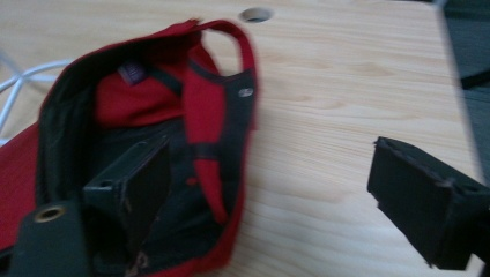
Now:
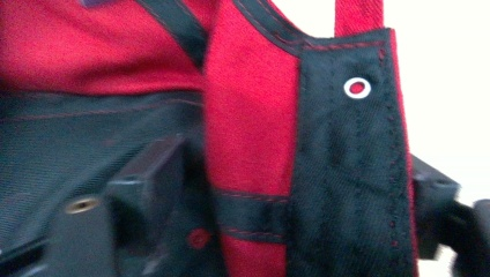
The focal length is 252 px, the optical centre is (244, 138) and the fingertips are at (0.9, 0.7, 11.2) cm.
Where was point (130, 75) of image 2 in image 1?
[153, 113]
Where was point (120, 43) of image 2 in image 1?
[146, 98]
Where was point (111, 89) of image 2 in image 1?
[145, 121]
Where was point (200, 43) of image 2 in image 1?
[182, 90]
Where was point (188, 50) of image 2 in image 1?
[177, 94]
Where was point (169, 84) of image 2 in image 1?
[172, 115]
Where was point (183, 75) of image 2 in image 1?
[178, 109]
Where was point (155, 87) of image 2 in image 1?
[165, 117]
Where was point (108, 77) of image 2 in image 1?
[143, 116]
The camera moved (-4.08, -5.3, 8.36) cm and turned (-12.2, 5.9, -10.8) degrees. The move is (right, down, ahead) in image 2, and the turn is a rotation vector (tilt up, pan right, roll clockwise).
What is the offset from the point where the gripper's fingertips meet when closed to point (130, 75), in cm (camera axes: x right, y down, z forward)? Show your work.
In image 1: (153, 113)
Lens distortion: small
With the camera's turn undone = (153, 113) rotated by (12.2, -5.9, 10.8) degrees = (129, 33)
Disparity in y = 33 - 75 = -42 px
Pixels from centre = 33 - 138 = -105 px
Depth = (focal length · move down - pixels from centre · move ahead) / disparity = (252 · (-5.3) - (-105) · 8.36) / (-42) = (-1335.6 - (-877.8)) / (-42) = -457.8 / (-42) = 10.9 cm
Right of the camera = (x - centre x) · depth / focal length = (130 - 244) · 10.9 / 252 = -4.9 cm
Down from the camera = (y - centre y) · depth / focal length = (75 - 138) · 10.9 / 252 = -2.7 cm
From the fingertips = (right, down, depth) - fingertips = (-4.9, -2.7, 10.9) - (0.9, 0.7, 11.2) = (-5.8, -3.4, -0.3) cm
Is that point where the fingertips would close? no
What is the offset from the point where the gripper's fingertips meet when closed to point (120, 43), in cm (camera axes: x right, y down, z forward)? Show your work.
In image 1: (146, 98)
Lens distortion: small
With the camera's turn undone = (146, 98) rotated by (12.2, -5.9, 10.8) degrees = (123, 14)
Disparity in y = 14 - 43 = -29 px
Pixels from centre = 14 - 138 = -124 px
Depth = (focal length · move down - pixels from centre · move ahead) / disparity = (252 · (-5.3) - (-124) · 8.36) / (-29) = (-1335.6 - (-1036.64)) / (-29) = -298.96 / (-29) = 10.3 cm
Right of the camera = (x - centre x) · depth / focal length = (120 - 244) · 10.3 / 252 = -5.1 cm
Down from the camera = (y - centre y) · depth / focal length = (43 - 138) · 10.3 / 252 = -3.9 cm
From the fingertips = (right, down, depth) - fingertips = (-5.1, -3.9, 10.3) - (0.9, 0.7, 11.2) = (-6.0, -4.6, -0.9) cm
Is that point where the fingertips would close? no
